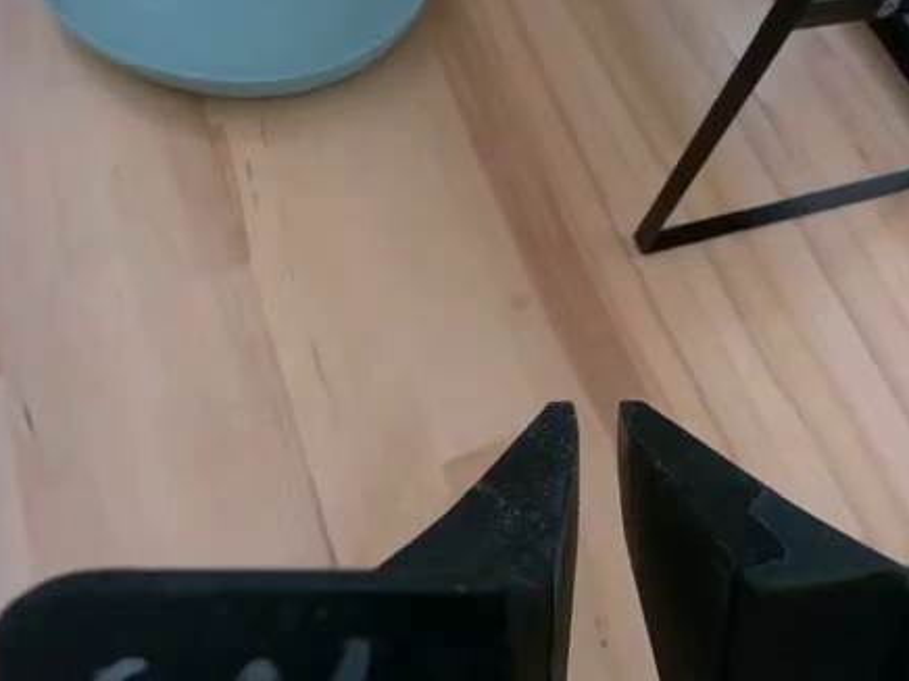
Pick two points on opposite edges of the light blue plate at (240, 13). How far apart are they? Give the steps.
Physical size ≈ 15.5 cm
Edge pixels: (57, 14), (415, 14)
Size in pixels = 415 - 57 = 358 px
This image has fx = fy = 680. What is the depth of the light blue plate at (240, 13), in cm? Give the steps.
Distance from the camera = focal length × physical size / size in pixels = 680 × 15.5 / 358 = 29.4 cm
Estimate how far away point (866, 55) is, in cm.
40.7
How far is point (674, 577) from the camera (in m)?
0.077
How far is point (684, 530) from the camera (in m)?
0.073
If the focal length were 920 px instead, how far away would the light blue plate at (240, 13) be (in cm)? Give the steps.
Distance from the camera = focal length × physical size / size in pixels = 920 × 15.5 / 358 = 39.8 cm
